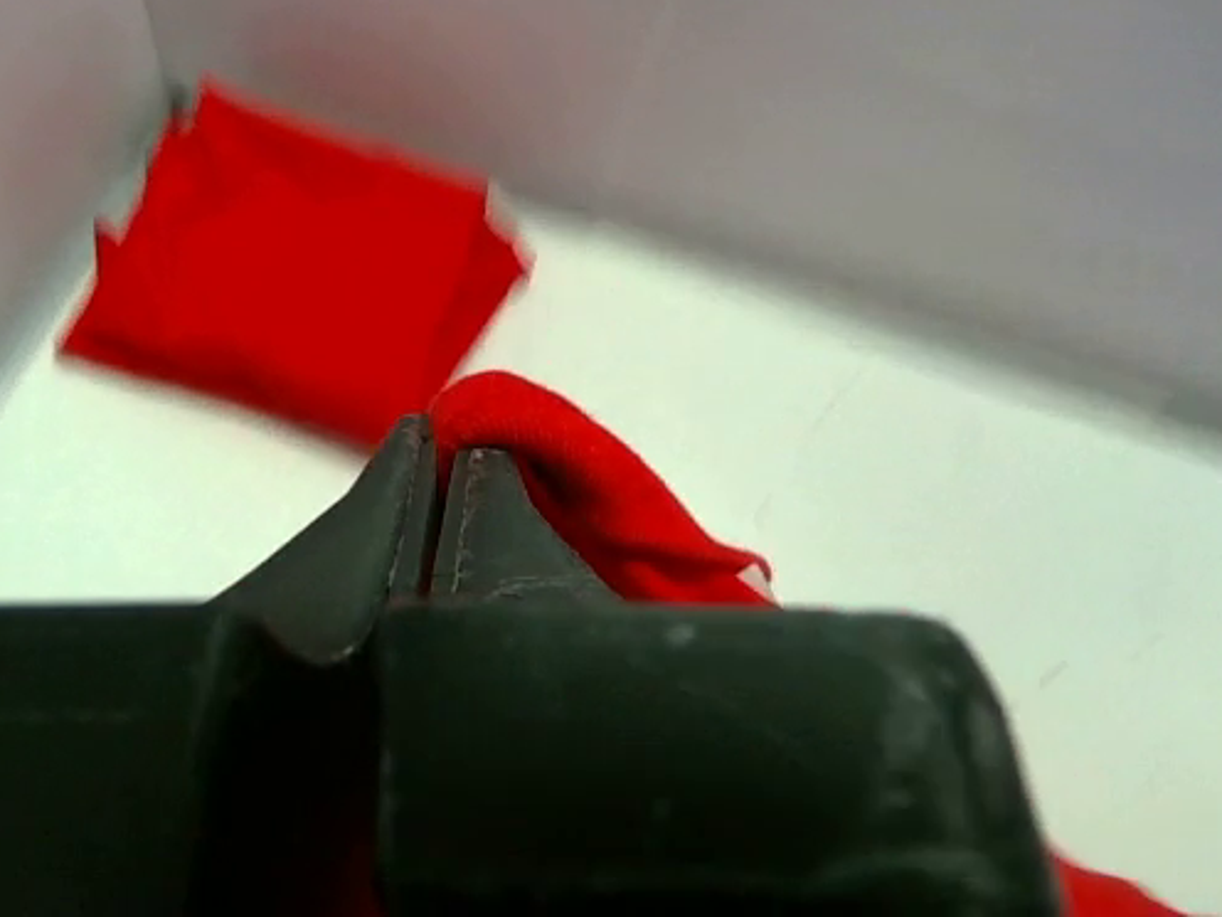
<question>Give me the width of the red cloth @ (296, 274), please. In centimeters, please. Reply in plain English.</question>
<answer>The red cloth @ (296, 274) is approximately 24.1 centimetres in width.</answer>
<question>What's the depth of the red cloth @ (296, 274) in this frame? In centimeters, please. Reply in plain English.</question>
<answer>The depth of the red cloth @ (296, 274) is 61.7 centimetres.</answer>
